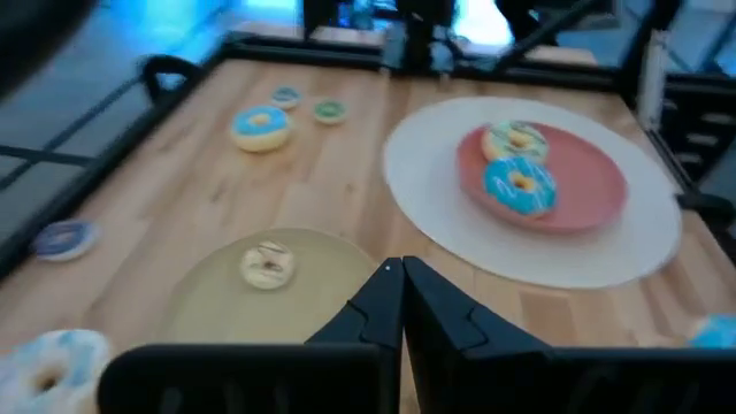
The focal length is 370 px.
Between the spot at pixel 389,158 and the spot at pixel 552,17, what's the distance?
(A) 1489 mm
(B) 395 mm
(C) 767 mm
B
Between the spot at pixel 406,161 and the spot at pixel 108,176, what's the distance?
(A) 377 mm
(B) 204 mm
A
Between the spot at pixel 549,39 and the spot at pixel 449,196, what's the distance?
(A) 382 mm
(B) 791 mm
A
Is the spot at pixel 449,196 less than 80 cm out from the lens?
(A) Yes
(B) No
A
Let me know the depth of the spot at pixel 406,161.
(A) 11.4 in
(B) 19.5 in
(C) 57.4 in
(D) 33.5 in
B
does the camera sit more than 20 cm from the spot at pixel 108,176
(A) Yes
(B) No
A
